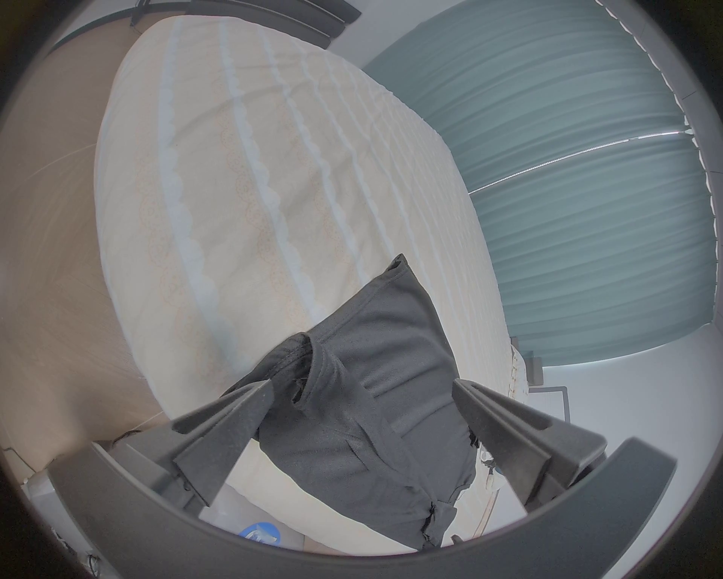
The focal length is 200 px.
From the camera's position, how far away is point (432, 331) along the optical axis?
0.305 meters

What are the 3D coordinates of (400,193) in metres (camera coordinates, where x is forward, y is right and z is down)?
(0.331, 0.073, -0.176)

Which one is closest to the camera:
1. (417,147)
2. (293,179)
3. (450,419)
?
(293,179)

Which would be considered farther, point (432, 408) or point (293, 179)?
point (432, 408)

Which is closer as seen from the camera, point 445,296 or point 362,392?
point 362,392

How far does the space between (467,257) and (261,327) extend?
0.652 metres

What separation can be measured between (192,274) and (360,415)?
0.188m

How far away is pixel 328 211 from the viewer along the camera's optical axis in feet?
0.661

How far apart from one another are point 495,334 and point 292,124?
1008 millimetres

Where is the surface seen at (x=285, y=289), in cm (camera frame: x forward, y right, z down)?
(15.5, -6.1, 0.0)

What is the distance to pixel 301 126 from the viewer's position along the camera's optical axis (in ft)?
0.626

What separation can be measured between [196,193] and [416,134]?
717mm

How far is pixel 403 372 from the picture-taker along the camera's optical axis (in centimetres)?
24.0

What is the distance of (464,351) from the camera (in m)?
0.417

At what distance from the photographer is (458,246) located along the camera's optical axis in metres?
0.534

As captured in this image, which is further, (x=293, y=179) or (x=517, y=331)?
(x=517, y=331)

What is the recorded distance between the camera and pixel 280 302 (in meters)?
0.150

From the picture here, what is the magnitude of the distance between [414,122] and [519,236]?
1181mm

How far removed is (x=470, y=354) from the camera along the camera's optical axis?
17.97 inches

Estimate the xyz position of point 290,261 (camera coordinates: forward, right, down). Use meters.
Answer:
(0.162, -0.059, -0.025)

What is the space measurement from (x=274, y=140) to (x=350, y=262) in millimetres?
157

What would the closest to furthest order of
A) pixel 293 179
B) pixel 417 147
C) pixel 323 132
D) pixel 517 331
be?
pixel 293 179 → pixel 323 132 → pixel 417 147 → pixel 517 331

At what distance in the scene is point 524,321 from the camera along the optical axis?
4.569ft
